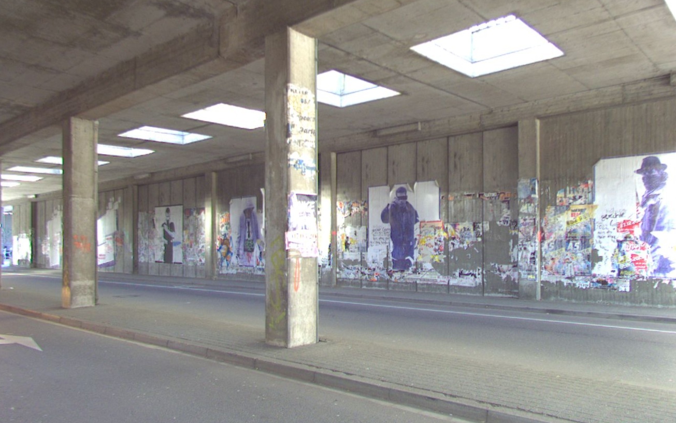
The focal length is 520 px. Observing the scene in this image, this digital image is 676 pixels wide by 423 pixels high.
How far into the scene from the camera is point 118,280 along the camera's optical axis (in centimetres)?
2547

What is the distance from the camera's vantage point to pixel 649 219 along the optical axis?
36.5 feet

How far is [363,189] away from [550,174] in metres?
6.13

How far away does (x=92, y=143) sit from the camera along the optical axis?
1194 cm

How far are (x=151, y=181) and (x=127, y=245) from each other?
4.37m

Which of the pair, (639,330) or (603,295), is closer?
(639,330)

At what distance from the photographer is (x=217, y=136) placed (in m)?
16.7

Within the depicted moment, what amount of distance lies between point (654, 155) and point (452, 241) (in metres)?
5.42

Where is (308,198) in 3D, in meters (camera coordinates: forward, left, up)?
(6.86, 0.37, 0.16)

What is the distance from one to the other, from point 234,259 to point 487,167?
11609 mm

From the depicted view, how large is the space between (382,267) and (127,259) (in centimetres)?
1726

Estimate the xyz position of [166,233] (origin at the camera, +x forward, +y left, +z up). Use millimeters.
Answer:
(25245, 8236, -1015)

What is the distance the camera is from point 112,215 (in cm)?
2926

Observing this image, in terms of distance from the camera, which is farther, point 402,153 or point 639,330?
point 402,153

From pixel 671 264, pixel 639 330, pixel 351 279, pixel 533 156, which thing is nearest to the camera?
pixel 639 330

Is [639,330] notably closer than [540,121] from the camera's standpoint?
Yes

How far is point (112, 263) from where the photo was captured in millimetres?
29132

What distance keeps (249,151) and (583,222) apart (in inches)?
476

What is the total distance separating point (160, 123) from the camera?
14845 mm

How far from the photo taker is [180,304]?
543 inches

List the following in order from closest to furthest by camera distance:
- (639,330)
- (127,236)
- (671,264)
(639,330) → (671,264) → (127,236)

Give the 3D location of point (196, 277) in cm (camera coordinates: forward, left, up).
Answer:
(2334, 632, -287)

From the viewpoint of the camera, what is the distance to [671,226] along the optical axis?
10.8 meters
